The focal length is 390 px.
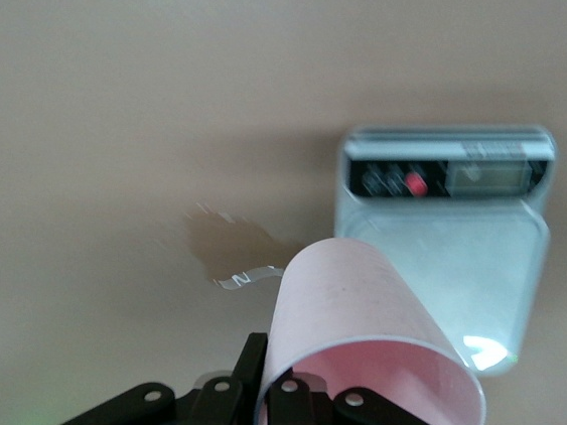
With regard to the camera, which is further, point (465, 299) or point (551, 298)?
point (551, 298)

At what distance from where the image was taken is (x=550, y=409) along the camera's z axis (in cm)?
39.1

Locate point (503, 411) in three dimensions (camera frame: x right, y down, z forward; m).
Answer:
(0.225, 0.203, 0.392)

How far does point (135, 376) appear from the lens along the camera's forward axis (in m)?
0.371

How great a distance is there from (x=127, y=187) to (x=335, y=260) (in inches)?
7.19

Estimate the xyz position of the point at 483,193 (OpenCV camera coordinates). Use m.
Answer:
(0.140, -0.013, 0.269)

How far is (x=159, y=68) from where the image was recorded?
256mm

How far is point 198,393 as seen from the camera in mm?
122

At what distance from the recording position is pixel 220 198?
295mm

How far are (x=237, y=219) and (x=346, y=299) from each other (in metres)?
0.166

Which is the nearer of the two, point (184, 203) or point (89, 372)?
point (184, 203)

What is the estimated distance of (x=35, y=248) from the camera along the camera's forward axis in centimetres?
31.3

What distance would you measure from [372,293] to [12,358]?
36.5cm

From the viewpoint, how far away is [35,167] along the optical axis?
0.285m

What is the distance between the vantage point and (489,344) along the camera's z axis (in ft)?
1.039

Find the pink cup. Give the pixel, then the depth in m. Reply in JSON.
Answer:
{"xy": [359, 335], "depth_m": 0.127}

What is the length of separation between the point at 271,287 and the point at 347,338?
0.676 feet
